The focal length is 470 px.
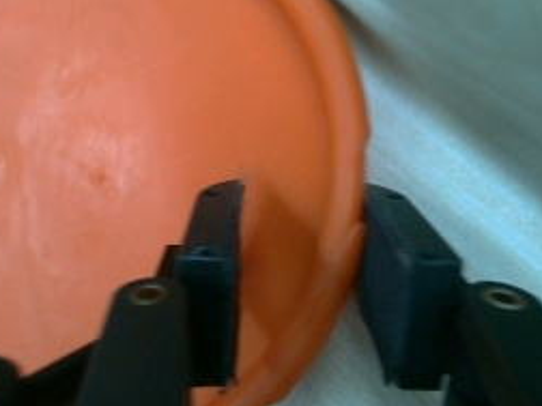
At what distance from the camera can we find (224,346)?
0.242 ft

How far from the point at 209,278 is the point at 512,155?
8.3cm

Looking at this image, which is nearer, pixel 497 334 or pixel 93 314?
pixel 497 334

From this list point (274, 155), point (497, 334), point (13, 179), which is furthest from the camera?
point (13, 179)

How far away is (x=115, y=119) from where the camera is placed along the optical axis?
11.7 cm

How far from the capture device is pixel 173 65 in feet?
0.378

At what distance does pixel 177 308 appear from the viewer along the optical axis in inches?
2.57

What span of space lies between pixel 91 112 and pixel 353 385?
9.4cm

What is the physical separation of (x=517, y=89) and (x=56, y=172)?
0.386 ft

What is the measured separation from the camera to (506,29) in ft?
0.390

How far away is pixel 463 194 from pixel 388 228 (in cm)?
4.5

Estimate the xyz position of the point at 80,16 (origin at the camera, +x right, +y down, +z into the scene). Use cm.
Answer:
(-5.4, -5.3, 12.7)

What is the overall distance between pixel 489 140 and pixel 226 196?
0.224ft

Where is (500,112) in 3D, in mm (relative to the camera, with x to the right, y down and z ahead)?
(56, -22, 116)

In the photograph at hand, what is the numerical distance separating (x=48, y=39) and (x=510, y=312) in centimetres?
13.1

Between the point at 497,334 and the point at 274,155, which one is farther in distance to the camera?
the point at 274,155

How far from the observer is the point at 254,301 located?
95 mm

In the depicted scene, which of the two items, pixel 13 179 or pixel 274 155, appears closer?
pixel 274 155

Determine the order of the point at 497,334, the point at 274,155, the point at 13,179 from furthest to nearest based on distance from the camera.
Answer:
the point at 13,179, the point at 274,155, the point at 497,334

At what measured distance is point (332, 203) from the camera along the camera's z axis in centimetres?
8.9

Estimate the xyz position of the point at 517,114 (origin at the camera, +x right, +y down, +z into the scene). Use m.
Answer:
(0.060, -0.022, 0.115)

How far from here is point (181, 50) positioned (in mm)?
115

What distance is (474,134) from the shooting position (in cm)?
11.7
